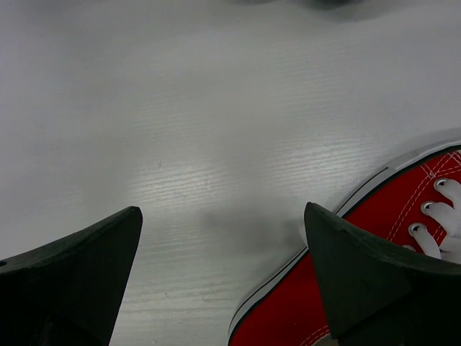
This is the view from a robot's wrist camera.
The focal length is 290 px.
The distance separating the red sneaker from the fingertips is 120mm.
